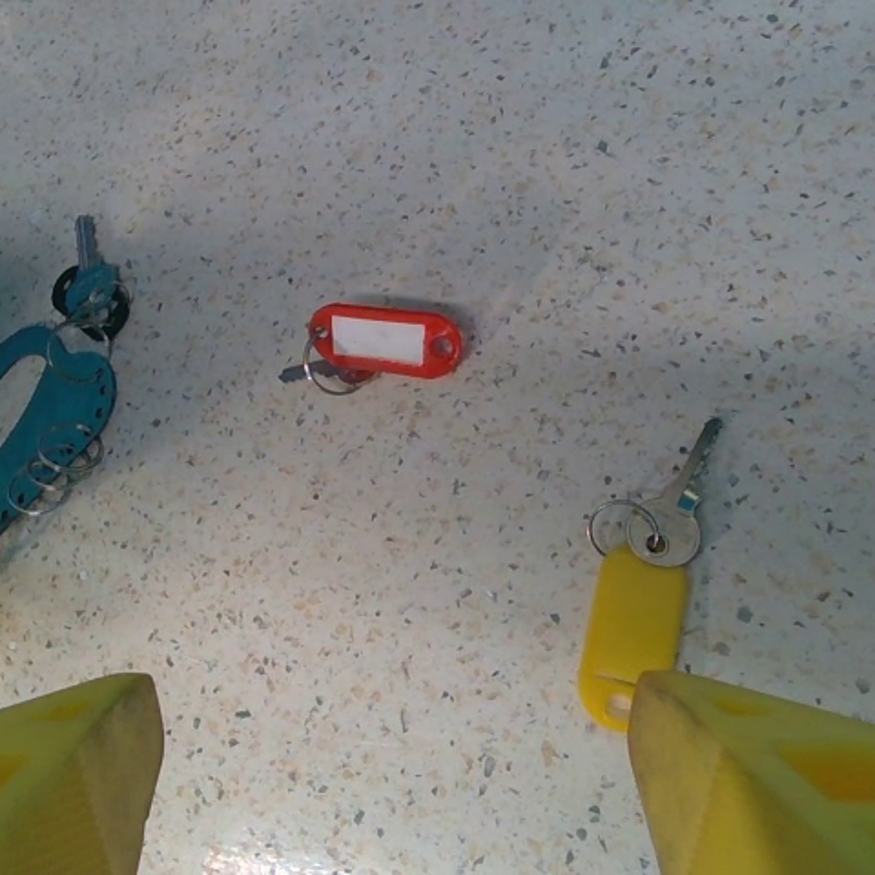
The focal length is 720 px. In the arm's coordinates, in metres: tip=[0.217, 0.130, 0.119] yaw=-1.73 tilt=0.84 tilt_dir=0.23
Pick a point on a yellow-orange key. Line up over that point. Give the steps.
Yellow-orange key: pixel (638, 609)
Spot straight below the gripper: (556, 686)
Gap right in the image ≈ 0.023 m
Gap up in the image ≈ 0.019 m
Image right, in the arm's axes = (cos(yaw), sin(yaw)) = (cos(-1.73), sin(-1.73)) = (-0.159, -0.987)
Image up, in the arm's axes = (-sin(yaw), cos(yaw)) = (0.987, -0.159)
Move = gap right · image right + gap up · image up = 0.023 · (-0.159, -0.987) + 0.019 · (0.987, -0.159) = (0.015, -0.026) m
Goal = tip + move = (0.217, 0.130) + (0.015, -0.026) = (0.232, 0.104) m
Distance to move = √(0.015² + (-0.026)²) = 0.030 m
Already lined up (within 0.02 m)? 0.030 ≥ 0.02, so no
